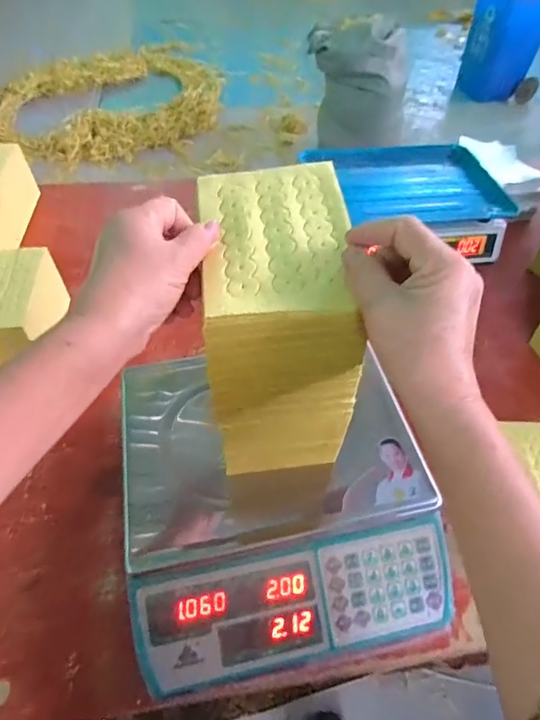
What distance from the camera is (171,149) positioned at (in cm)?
266.5

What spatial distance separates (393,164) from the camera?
83.0 centimetres

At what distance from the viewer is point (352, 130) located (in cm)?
231.8

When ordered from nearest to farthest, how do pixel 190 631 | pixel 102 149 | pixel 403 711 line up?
pixel 190 631
pixel 403 711
pixel 102 149

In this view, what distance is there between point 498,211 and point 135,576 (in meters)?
0.719

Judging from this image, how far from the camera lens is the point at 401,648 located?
0.430m

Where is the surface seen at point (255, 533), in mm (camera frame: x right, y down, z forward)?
(-14, 163, 423)

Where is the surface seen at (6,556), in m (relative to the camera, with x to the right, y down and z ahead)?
(-0.283, 0.211, 0.483)

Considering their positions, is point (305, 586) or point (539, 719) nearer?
point (539, 719)

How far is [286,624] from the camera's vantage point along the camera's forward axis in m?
0.409

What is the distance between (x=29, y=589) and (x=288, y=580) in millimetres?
274

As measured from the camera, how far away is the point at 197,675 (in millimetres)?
394

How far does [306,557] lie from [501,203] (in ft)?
2.120

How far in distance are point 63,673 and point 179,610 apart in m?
0.137

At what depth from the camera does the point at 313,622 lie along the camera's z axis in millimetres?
411

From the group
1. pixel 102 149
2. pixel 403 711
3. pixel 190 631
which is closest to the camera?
pixel 190 631

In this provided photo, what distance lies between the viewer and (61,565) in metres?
0.482

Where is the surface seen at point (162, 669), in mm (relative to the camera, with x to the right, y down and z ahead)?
(-93, 269, 391)

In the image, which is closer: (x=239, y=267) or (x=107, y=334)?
(x=107, y=334)

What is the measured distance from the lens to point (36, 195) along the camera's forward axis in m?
0.876

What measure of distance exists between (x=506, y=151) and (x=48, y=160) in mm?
2402

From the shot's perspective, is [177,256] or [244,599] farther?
[244,599]

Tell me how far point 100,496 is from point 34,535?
0.078 m
